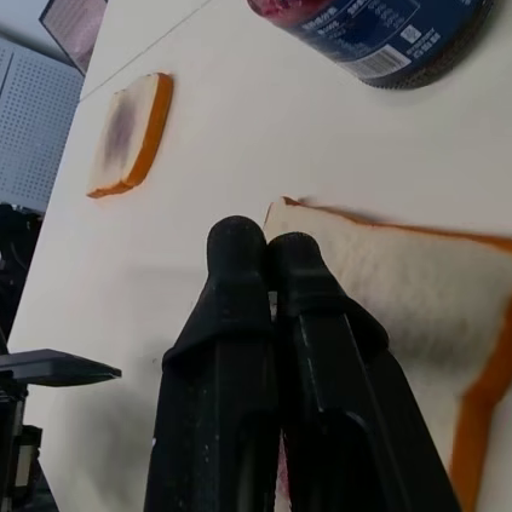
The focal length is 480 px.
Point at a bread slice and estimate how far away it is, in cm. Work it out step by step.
Position in the image: (132, 131)
Edge pixels: (113, 193), (150, 74)
Size in pixels = sqrt((150 - 113)^2 + (193 - 74)^2) = 125 px
Actual size ≈ 10.8 cm
Distance = focal length * actual size / size in pixels = 480 * 10.8 / 125 = 41.5 cm
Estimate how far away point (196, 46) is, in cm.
36.9
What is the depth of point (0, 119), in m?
1.508
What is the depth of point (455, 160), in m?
0.151
